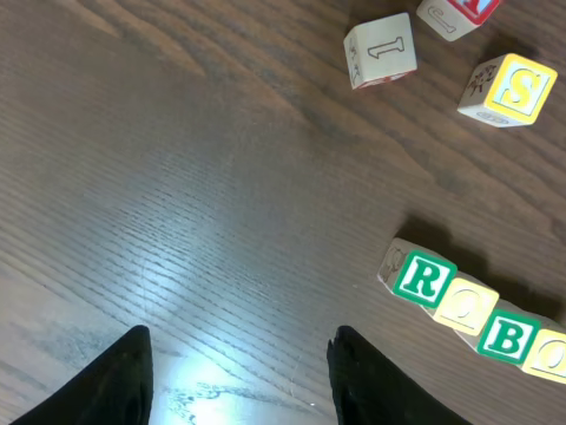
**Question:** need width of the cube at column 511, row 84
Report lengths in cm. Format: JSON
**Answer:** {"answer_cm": 4.0}

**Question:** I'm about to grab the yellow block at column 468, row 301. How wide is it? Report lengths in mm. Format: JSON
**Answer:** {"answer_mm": 30}

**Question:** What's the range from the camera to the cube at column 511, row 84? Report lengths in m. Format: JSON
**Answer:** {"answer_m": 0.203}

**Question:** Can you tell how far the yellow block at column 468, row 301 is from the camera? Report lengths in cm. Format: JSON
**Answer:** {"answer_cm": 22.4}

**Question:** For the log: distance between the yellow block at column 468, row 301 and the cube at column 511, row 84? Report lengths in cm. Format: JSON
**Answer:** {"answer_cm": 12.3}

